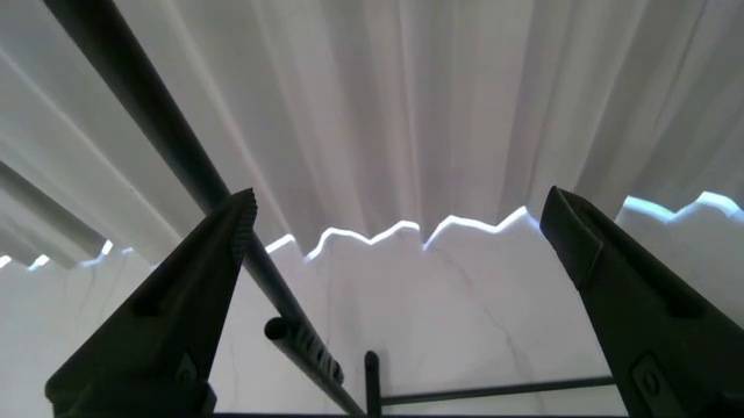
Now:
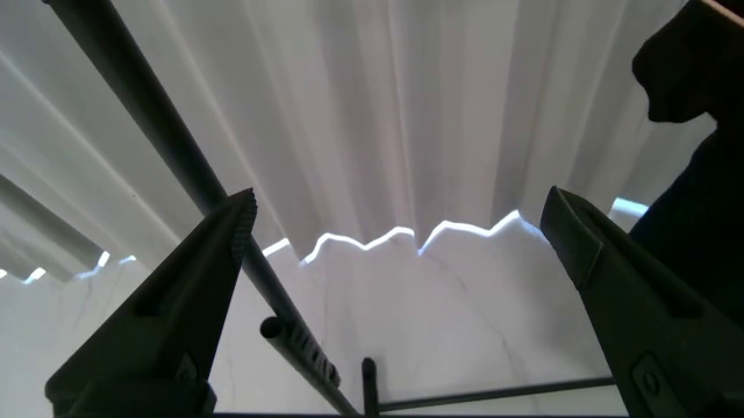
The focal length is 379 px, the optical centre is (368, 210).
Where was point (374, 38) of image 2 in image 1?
[385, 29]
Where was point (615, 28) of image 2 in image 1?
[635, 21]
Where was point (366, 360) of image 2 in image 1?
[369, 353]
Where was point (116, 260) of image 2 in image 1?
[119, 250]
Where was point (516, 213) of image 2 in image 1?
[524, 209]
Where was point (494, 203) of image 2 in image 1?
[502, 200]
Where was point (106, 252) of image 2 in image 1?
[109, 241]
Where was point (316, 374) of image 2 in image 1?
[321, 373]
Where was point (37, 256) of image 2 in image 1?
[41, 243]
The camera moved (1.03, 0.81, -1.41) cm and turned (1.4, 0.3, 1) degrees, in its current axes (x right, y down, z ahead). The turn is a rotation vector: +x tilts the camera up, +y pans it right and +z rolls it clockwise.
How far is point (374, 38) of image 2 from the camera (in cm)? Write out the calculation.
Same point in image 1: (385, 29)
Lens distortion: small
With the camera's turn undone = (385, 29) rotated by (-1.4, -0.3, -1) degrees = (380, 40)
Disparity in x = 380 - 374 = 6 px, too small to triangulate
Depth ~ 74.0 cm
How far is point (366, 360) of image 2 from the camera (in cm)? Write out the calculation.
Same point in image 1: (369, 353)
Lens distortion: small
With the camera's turn undone = (369, 353) rotated by (-1.4, -0.3, -1) degrees = (370, 364)
Disparity in x = 370 - 366 = 4 px, too small to triangulate
Depth ~ 103.0 cm
